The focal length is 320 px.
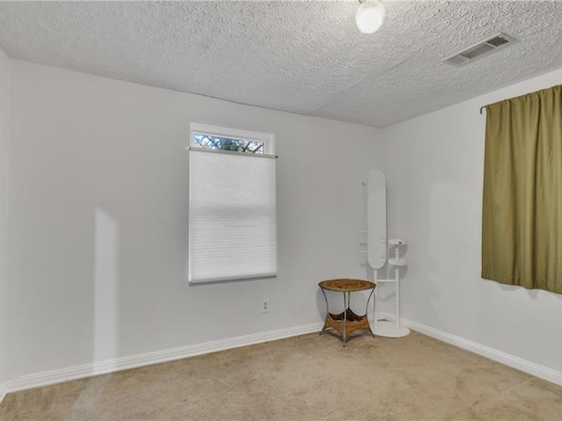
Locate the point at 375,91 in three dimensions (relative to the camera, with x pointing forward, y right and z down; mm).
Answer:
(2953, 853, -1079)

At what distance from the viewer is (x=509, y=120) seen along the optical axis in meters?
2.81

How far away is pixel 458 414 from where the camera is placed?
208 cm

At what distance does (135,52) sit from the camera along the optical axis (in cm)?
222

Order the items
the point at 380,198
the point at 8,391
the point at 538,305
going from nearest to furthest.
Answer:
the point at 8,391, the point at 538,305, the point at 380,198

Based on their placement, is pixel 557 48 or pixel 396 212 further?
pixel 396 212

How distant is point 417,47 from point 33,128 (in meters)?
2.83

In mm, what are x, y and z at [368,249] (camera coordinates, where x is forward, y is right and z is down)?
(3767, 1008, 452)

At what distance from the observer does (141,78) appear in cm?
262

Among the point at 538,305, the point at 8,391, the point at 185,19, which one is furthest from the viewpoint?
the point at 538,305

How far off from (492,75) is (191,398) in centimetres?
335

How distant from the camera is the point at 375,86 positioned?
2.85 metres

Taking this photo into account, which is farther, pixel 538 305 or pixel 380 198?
pixel 380 198

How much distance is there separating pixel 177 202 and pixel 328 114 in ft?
6.22

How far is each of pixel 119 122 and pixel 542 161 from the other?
343cm

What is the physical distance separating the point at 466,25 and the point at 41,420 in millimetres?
3521

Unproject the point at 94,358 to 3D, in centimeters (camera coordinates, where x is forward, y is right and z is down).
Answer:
(251, -147, 117)

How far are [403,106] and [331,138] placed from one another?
82cm

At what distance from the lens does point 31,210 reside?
2356mm

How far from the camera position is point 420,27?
1.96 meters

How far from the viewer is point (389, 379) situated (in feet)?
8.22

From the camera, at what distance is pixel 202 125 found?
3025mm
